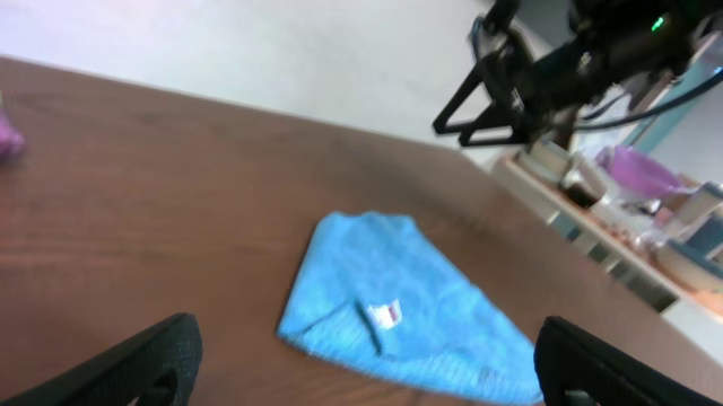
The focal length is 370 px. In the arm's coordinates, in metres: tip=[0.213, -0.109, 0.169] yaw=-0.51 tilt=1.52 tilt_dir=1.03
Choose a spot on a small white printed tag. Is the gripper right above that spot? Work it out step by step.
Small white printed tag: at (385, 314)
Going straight down, the gripper lands: below the picture
Offset right in the picture ≈ 0.105 m
Offset up in the picture ≈ 0.191 m
Picture right, in the arm's axes = (cos(yaw), sin(yaw)) = (cos(-0.51), sin(-0.51)) = (0.873, -0.488)
Picture up, in the arm's axes = (-sin(yaw), cos(yaw)) = (0.488, 0.873)
Move = offset right * picture right + offset up * picture up = 0.105 * (0.873, -0.488) + 0.191 * (0.488, 0.873) = (0.185, 0.116) m
New position = tip + move = (0.213, -0.109) + (0.185, 0.116) = (0.398, 0.007) m
Length of the move = sqrt(0.185^2 + 0.116^2) = 0.218 m
Lined up (within 0.02 m)? 0.218 >= 0.02, so no
